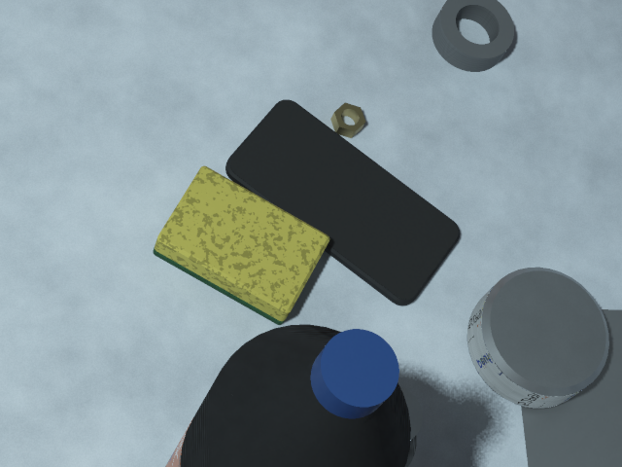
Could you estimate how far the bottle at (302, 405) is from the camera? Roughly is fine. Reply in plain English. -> Close to 51cm.
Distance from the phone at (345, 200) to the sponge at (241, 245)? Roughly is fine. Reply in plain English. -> That's roughly 9cm.
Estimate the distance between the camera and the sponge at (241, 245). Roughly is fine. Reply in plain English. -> Roughly 81cm.
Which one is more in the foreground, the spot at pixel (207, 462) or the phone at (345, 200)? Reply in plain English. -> The spot at pixel (207, 462) is closer.
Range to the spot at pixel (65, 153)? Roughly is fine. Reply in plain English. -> About 84cm.
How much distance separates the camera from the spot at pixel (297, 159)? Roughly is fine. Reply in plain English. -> Close to 86cm.
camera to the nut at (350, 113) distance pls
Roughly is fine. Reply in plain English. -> I'd estimate 89cm.
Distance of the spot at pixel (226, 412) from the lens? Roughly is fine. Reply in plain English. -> Approximately 54cm.
